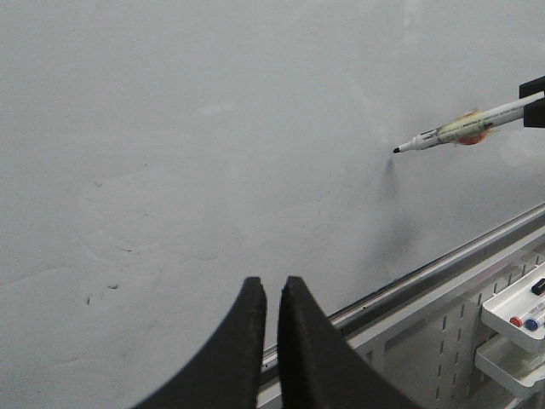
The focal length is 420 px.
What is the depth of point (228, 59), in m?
0.288
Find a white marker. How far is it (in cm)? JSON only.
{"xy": [470, 128], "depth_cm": 35.5}
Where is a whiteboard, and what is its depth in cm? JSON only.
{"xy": [196, 146], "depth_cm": 29.2}
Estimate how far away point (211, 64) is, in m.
0.283
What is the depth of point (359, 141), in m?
0.380
